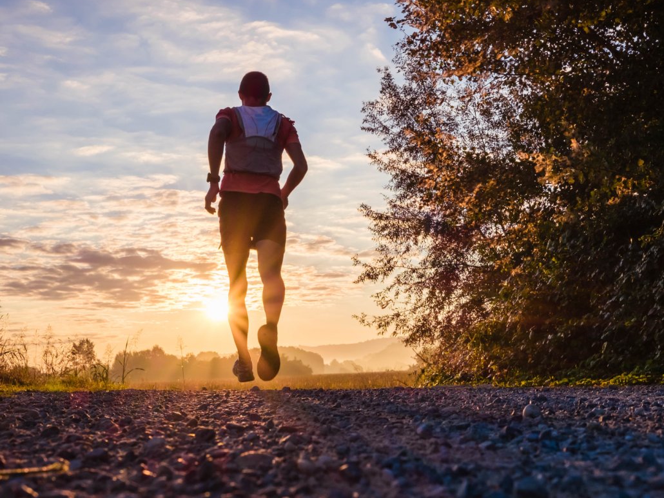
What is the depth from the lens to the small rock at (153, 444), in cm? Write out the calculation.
Opposite edges: (143, 446), (165, 441)
Real size parallel to the image plane ≈ 10.1 cm
Apparent size = √((165 − 143)² + (446 − 441)²) = 23 px
Focal length ≈ 670 px
Distance = focal length × real size ÷ apparent size = 670 × 10.1 ÷ 23 = 294.2 cm
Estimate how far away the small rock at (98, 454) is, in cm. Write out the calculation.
Opposite edges: (85, 455), (108, 454)
Real size parallel to the image plane ≈ 9.7 cm
Apparent size = √((108 − 85)² + (455 − 454)²) = 23 px
Distance = focal length × real size ÷ apparent size = 670 × 9.7 ÷ 23 = 282.6 cm
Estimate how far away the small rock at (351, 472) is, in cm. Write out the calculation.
Opposite edges: (339, 472), (362, 472)
Real size parallel to the image plane ≈ 8.4 cm
Apparent size = 362 − 339 = 23 px
Distance = focal length × real size ÷ apparent size = 670 × 8.4 ÷ 23 = 244.7 cm
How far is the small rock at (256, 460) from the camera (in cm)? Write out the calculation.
Opposite edges: (236, 460), (273, 461)
Real size parallel to the image plane ≈ 14.3 cm
Apparent size = √((273 − 236)² + (461 − 460)²) = 37 px
Distance = focal length × real size ÷ apparent size = 670 × 14.3 ÷ 37 = 258.9 cm
